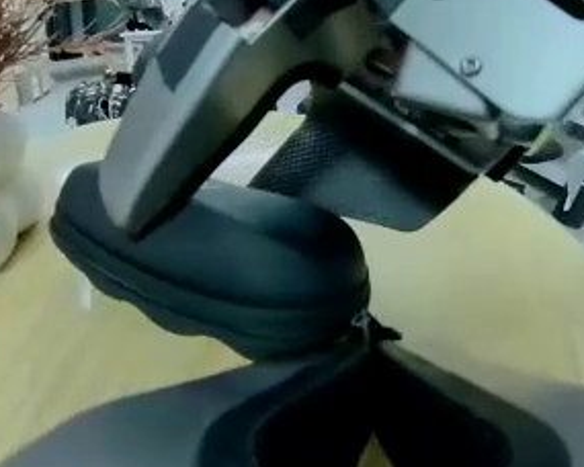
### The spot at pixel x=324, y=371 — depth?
7.2cm

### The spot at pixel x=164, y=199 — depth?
11.1cm

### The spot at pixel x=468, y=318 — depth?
13.6cm

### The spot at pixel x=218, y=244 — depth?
11.3cm

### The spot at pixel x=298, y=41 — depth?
8.7cm

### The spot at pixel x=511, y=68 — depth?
5.8cm

